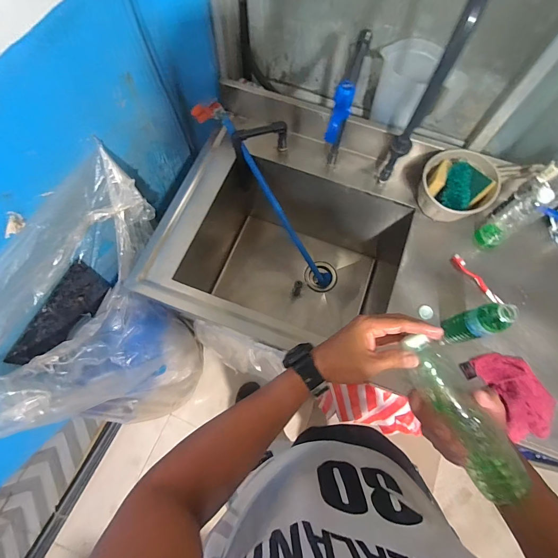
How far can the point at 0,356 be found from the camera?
0.717 m

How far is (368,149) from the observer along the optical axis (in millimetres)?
918

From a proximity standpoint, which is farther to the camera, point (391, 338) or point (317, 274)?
point (317, 274)

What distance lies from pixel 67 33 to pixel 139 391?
0.877 metres

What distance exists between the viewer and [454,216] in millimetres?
790

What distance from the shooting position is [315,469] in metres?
0.423

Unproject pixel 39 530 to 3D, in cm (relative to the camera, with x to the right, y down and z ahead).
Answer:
(-95.3, 100.1, 129.4)

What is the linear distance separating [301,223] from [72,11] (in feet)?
2.586

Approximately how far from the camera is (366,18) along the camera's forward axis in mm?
751

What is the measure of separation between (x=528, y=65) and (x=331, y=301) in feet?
2.569

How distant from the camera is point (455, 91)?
74.9 cm

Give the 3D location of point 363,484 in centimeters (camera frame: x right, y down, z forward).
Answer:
(10.3, 25.1, 39.7)

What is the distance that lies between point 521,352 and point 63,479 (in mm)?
1697

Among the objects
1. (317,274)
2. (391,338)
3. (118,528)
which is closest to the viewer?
(118,528)

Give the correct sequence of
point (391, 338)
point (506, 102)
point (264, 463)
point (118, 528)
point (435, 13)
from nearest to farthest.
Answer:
point (118, 528) < point (391, 338) < point (264, 463) < point (435, 13) < point (506, 102)

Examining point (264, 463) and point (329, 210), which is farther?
point (329, 210)

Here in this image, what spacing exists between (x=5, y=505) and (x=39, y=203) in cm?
138.9

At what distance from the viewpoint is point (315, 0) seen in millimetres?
763

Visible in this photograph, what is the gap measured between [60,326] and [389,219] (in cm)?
97.2

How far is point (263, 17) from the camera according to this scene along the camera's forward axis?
2.724 feet

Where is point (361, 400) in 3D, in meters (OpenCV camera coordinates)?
(0.266, 0.392, 1.047)

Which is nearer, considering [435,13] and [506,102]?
[435,13]

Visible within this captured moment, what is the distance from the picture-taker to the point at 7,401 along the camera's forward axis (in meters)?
0.662
